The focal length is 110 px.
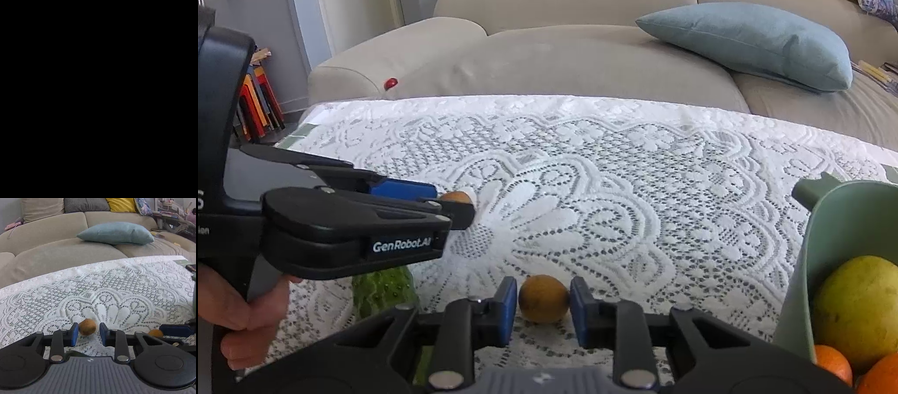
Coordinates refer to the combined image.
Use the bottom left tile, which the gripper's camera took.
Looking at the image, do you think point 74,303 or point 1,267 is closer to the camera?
point 74,303

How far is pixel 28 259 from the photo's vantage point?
1.626 ft

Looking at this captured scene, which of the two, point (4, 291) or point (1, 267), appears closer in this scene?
point (4, 291)

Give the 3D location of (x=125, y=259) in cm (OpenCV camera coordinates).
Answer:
(11.0, -14.6, 42.1)

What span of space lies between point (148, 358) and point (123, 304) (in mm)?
175

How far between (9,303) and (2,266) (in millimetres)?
553

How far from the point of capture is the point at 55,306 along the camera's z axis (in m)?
0.228

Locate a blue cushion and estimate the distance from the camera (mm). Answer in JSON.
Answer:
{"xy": [116, 233], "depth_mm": 558}

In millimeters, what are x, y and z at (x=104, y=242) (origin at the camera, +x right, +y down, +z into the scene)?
(42, -319, 621)

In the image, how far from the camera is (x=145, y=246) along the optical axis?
580mm

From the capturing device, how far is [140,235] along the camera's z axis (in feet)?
1.751

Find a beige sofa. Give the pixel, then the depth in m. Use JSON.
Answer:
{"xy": [59, 248], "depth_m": 0.566}

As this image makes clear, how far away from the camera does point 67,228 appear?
2.900 ft

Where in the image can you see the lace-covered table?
(104, 282)

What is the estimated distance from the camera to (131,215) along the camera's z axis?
101.5 centimetres

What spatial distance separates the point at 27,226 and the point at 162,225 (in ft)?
5.512

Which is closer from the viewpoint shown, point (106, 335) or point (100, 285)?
point (106, 335)

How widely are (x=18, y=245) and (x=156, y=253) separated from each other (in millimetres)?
1110

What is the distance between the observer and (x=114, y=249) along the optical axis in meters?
0.549

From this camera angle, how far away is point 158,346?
0.212 ft
